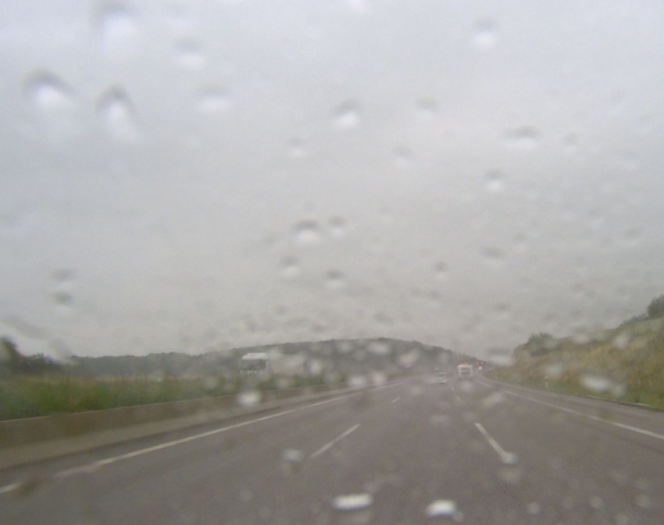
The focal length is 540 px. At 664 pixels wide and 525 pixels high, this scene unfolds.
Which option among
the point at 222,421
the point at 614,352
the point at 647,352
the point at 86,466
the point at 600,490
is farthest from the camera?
the point at 614,352

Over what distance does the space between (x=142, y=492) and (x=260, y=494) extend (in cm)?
166

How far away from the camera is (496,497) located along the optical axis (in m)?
5.80

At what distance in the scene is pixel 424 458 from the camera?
8.95m

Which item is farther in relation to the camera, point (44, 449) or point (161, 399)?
point (161, 399)

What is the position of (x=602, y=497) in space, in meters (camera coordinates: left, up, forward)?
(-3.15, -2.66, 5.60)

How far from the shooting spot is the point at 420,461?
870 centimetres

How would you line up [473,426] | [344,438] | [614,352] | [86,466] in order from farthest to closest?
[614,352], [473,426], [344,438], [86,466]

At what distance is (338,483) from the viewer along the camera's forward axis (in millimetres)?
7255

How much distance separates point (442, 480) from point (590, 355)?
157ft

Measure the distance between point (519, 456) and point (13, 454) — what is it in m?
8.65

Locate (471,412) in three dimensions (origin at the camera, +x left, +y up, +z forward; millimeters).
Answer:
(-5076, -5307, 18801)

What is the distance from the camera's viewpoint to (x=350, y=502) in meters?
5.97

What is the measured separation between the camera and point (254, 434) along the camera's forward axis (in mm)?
13554

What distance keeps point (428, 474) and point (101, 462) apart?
6142 mm

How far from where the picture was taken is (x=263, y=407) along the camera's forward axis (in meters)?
22.3

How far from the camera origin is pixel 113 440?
12.5 metres

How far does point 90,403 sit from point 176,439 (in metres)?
2.05

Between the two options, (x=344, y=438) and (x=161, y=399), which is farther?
(x=161, y=399)

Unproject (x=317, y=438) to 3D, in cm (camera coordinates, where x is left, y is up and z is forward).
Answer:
(33, -417, 1293)

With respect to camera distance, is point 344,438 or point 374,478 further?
point 344,438

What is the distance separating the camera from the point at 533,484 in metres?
6.40

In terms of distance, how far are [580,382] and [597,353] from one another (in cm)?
689
